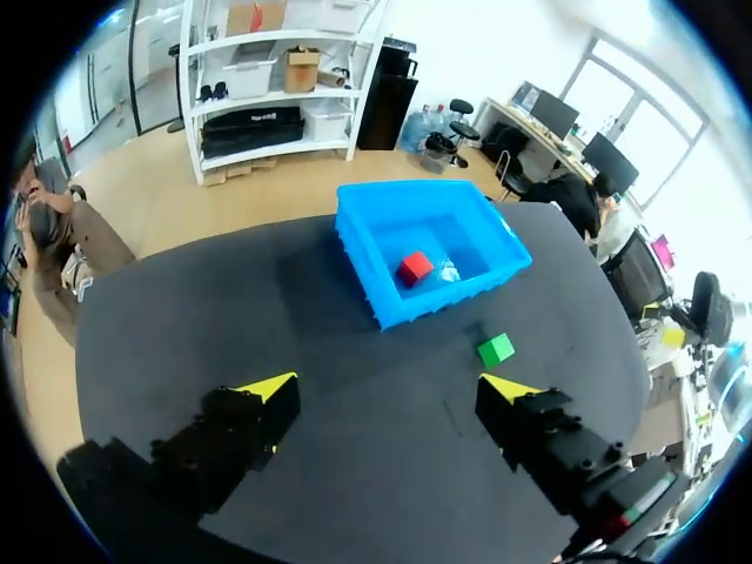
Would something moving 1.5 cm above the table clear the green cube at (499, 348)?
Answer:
No.
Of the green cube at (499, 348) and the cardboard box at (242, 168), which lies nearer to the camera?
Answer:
green cube
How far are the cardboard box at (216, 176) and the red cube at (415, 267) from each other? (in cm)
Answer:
163.1
